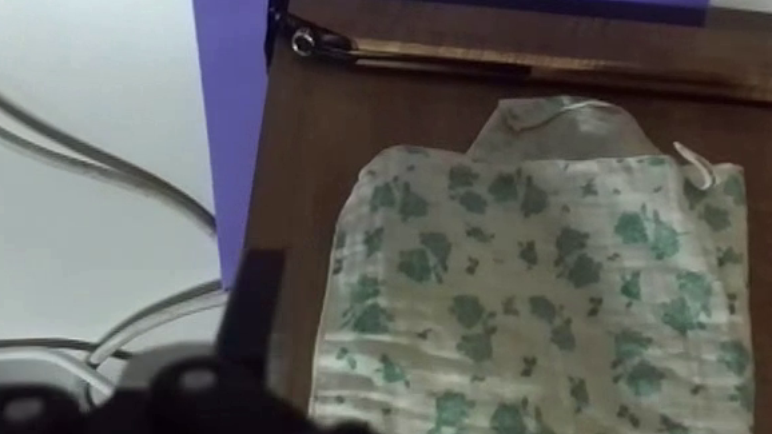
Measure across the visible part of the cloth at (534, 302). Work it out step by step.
True span ≈ 16.8 cm
Edge pixels: (322, 311), (747, 295)
Span in pixels = √((747 − 322)² + (311 − 295)²) = 425 px
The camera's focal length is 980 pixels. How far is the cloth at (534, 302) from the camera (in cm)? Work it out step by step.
Distance = focal length × true span / span in pixels = 980 × 16.8 / 425 = 38.7 cm
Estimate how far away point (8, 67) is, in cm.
52.0
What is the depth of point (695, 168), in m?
0.41
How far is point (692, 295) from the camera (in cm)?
38.4
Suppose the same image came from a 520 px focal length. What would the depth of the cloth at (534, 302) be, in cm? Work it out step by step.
Distance = focal length × true span / span in pixels = 520 × 16.8 / 425 = 20.6 cm
